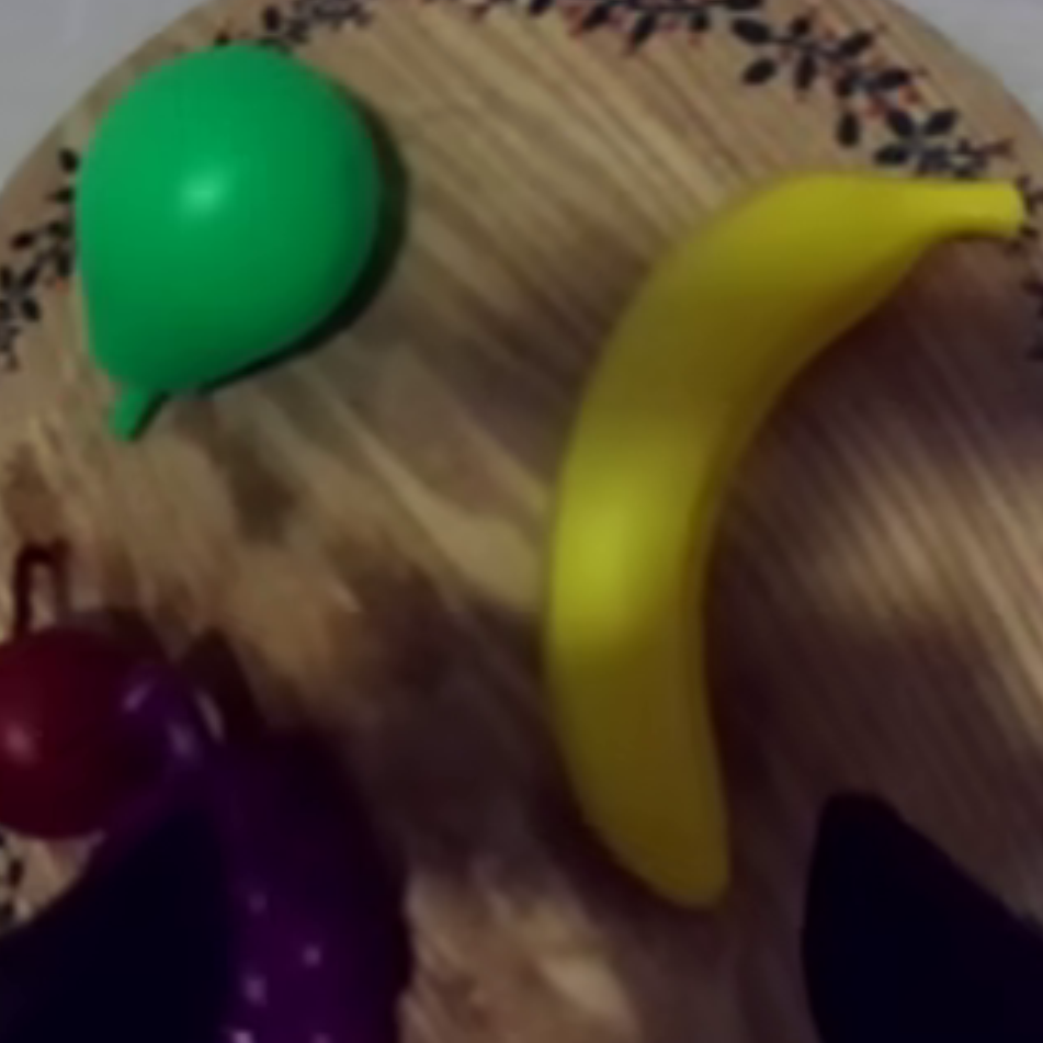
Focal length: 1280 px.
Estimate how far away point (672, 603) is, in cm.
22.4
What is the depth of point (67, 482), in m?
0.286
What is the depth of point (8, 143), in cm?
29.9
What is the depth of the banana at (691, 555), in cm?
23.6
